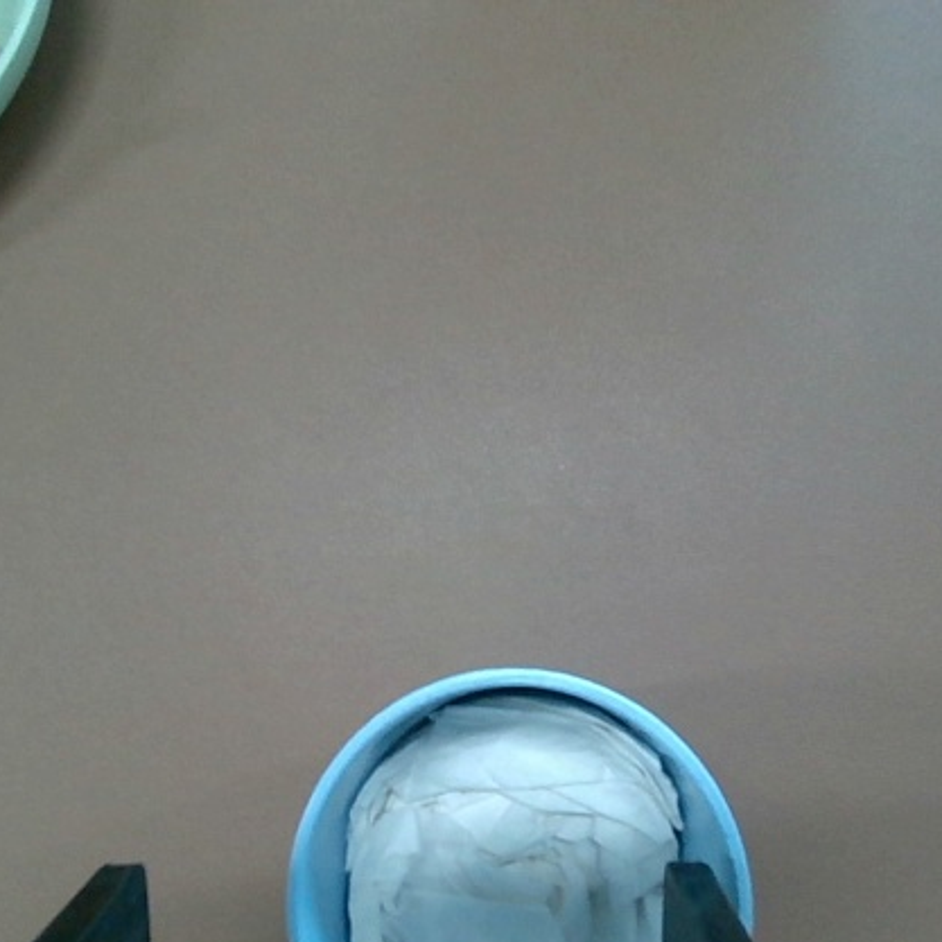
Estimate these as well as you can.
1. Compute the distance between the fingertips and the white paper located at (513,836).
About 2.2 cm.
